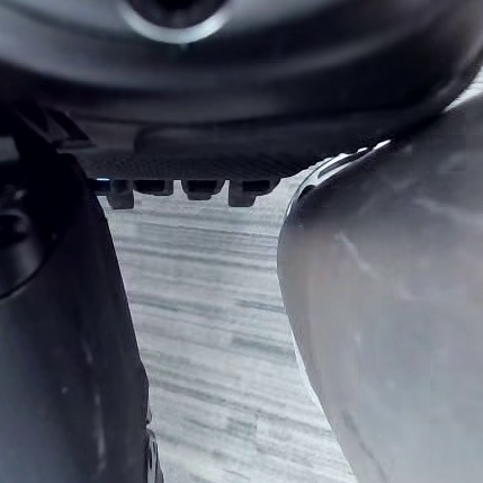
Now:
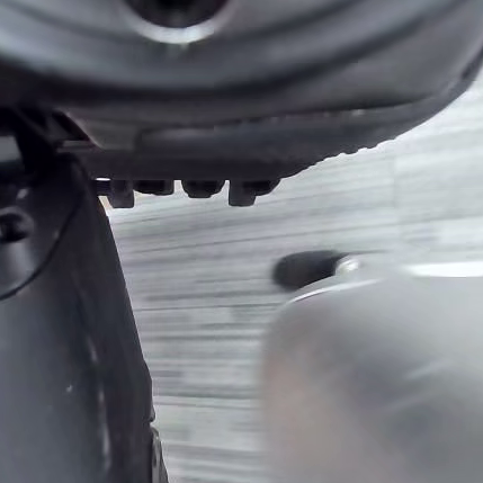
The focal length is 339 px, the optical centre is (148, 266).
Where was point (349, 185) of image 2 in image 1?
hidden
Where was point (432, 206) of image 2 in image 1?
hidden
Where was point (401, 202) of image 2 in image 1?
hidden
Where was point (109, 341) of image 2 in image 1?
on the gripper
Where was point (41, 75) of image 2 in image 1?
on the gripper
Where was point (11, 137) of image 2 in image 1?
on the gripper
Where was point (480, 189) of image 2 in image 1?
hidden
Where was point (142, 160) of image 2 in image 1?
on the gripper
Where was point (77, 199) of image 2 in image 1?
on the gripper
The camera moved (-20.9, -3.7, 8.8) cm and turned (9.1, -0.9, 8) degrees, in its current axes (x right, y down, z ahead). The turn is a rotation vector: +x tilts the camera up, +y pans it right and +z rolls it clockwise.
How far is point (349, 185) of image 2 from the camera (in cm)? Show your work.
In image 1: hidden, so can't triangulate
Depth: about 53.8 cm
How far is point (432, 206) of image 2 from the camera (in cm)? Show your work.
In image 1: hidden, so can't triangulate
Depth: about 49.5 cm
